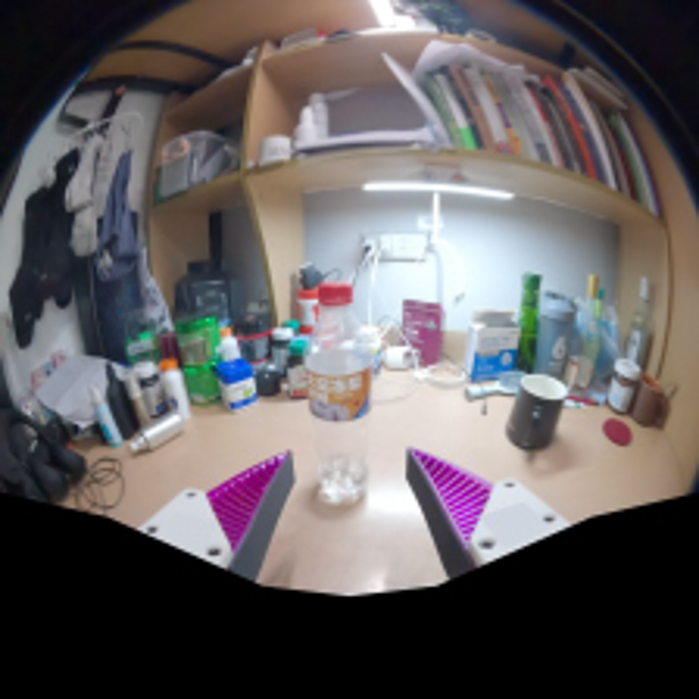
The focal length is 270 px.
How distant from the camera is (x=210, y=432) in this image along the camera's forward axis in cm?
41.9

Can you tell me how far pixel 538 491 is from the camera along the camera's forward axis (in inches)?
10.45

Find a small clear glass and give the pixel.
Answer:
(338, 479)

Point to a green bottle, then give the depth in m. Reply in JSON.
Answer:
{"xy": [528, 319], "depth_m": 0.554}

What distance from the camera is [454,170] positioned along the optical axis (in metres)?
0.41

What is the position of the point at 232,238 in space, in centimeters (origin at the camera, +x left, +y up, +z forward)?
(43.0, 39.6, 86.5)

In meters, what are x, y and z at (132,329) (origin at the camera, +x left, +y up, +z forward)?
(0.532, 0.046, 0.500)

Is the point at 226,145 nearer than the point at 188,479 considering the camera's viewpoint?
No

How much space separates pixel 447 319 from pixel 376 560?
28.65 inches

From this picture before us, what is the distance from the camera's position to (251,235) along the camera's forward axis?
2.774 ft

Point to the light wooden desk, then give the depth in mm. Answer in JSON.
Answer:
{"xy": [376, 532], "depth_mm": 252}

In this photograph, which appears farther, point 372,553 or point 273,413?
point 273,413

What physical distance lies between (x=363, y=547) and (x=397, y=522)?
2.06 inches

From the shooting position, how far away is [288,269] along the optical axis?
0.68m

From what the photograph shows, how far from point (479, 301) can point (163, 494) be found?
2.937 feet

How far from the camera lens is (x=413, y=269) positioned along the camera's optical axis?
0.79m

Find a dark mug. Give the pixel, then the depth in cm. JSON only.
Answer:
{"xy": [538, 410], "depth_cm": 32.9}

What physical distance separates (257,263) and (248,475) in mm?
883

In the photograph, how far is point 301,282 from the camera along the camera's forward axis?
26.56 inches

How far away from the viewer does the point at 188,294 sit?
2.058ft

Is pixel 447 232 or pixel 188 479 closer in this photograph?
pixel 188 479

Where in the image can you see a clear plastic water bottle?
[341, 379]
